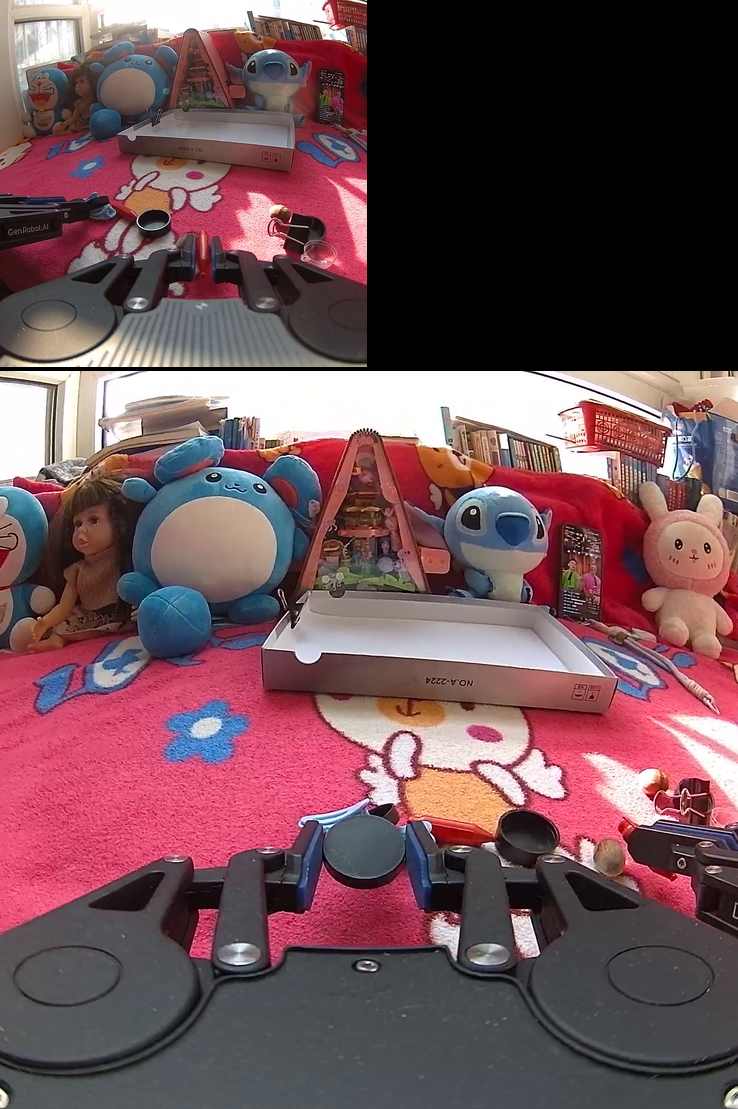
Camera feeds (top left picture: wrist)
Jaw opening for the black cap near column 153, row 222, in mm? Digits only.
33
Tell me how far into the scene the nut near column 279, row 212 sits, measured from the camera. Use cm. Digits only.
20.1
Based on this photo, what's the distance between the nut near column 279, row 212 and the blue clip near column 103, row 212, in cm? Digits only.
17.9
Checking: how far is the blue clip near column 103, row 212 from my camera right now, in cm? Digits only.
21.5
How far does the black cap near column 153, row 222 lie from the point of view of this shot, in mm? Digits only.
214
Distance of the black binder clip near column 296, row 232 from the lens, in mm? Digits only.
172
